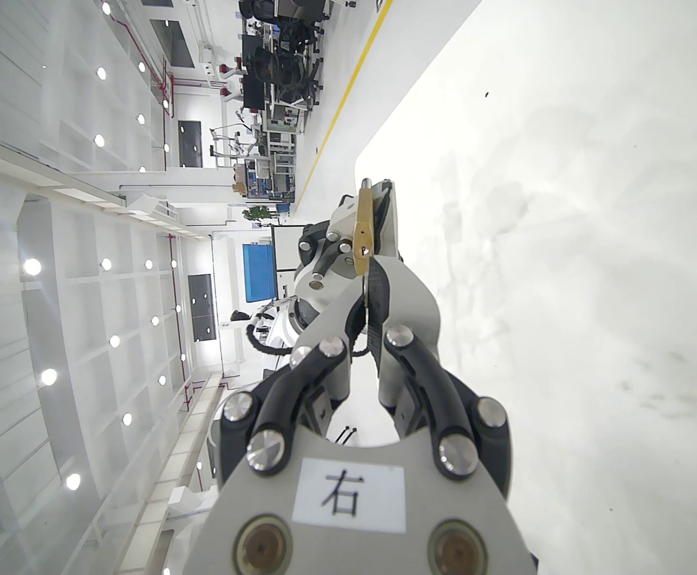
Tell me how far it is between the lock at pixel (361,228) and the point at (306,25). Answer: approx. 4.48 metres
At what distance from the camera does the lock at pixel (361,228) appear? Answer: approx. 0.15 metres
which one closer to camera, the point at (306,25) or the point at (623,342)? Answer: the point at (623,342)
